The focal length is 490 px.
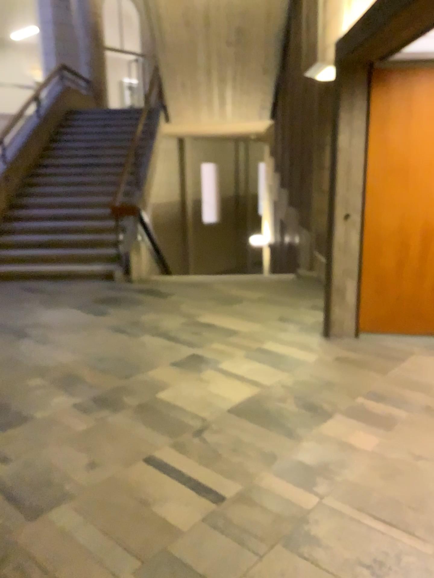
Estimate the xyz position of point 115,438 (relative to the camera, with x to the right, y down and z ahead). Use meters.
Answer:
(-0.52, 0.81, 2.55)

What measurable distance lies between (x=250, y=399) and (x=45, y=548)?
143 centimetres

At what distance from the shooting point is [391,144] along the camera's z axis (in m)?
3.58

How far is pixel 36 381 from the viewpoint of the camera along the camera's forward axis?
127 inches

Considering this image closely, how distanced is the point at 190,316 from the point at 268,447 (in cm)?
229

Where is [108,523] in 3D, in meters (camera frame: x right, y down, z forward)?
(-0.42, 0.95, 1.93)

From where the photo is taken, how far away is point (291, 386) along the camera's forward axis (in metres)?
3.11

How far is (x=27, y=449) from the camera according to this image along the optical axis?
8.05 feet

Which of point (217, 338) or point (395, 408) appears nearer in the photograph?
point (395, 408)

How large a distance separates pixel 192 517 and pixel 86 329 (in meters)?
2.53

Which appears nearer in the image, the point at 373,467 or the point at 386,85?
the point at 373,467

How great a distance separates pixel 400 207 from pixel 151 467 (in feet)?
8.49

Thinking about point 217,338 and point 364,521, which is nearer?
point 364,521

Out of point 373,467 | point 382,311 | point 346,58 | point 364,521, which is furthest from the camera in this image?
point 382,311

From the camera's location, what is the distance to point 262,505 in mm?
2041

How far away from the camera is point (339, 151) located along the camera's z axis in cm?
366

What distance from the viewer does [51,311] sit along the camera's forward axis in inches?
188

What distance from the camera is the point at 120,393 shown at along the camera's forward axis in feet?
10.00

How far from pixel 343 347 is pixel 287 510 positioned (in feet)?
6.32

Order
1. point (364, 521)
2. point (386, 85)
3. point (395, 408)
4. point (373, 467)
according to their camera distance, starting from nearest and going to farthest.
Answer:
point (364, 521)
point (373, 467)
point (395, 408)
point (386, 85)

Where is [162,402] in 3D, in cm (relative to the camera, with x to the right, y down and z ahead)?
(-32, 71, 293)

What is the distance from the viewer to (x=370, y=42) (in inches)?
113

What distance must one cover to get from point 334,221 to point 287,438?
1.88m
